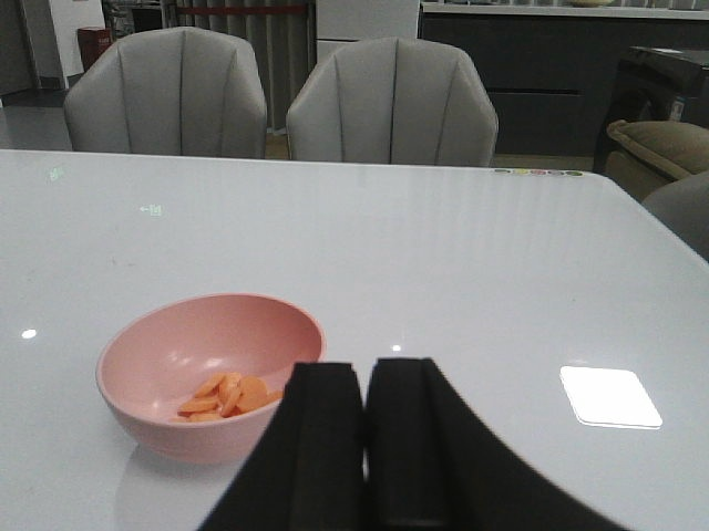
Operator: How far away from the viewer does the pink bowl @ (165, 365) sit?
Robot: About 381 millimeters.
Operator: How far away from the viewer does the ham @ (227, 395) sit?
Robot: About 365 millimeters.
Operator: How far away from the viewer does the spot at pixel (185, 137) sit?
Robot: About 1377 millimeters.
